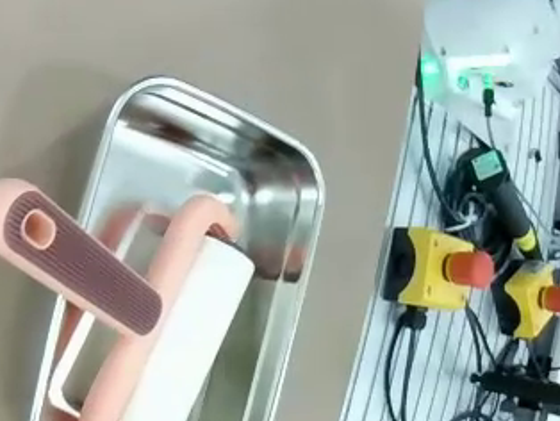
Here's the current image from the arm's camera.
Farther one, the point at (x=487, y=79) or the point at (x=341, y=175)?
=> the point at (x=487, y=79)
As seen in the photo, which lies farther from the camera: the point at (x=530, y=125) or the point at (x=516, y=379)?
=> the point at (x=530, y=125)
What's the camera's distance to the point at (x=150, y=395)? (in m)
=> roughly 0.281m
